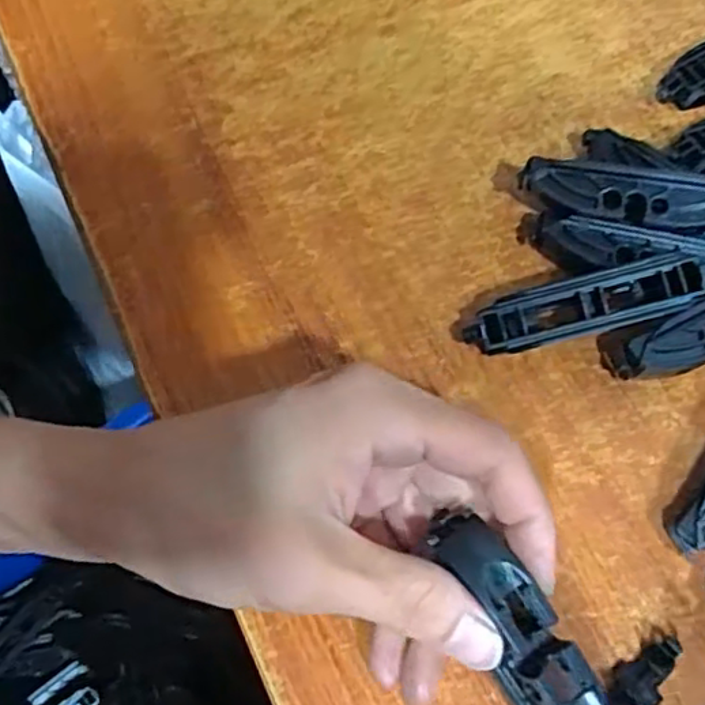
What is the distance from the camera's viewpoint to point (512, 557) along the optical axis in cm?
20.3

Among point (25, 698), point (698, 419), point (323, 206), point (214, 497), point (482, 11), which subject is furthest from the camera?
point (25, 698)

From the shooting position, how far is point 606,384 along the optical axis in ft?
0.872

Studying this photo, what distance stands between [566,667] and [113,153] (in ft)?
0.787

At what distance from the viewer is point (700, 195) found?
263 mm

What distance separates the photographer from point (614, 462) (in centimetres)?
25.5

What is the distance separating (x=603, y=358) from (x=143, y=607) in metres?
0.394

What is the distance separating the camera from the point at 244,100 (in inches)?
12.58

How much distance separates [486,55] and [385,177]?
7.7 cm

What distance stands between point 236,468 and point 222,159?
158 mm

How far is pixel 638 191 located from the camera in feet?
0.871

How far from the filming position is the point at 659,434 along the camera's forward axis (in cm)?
25.8

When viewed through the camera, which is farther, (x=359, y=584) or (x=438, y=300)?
(x=438, y=300)

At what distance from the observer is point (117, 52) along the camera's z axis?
0.330 metres

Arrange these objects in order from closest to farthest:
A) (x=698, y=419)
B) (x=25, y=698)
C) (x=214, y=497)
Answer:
1. (x=214, y=497)
2. (x=698, y=419)
3. (x=25, y=698)

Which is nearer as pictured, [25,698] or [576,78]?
[576,78]

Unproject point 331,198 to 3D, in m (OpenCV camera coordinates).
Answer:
(-0.008, -0.059, 0.299)

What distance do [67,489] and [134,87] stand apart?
0.190 meters

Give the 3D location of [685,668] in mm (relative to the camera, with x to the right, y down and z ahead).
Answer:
(97, 92, 228)

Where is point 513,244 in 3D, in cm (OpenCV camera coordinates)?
(6.0, -4.0, 28.9)

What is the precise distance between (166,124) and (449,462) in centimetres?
19.1

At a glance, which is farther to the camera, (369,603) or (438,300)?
(438,300)

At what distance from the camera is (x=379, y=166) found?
0.998 ft
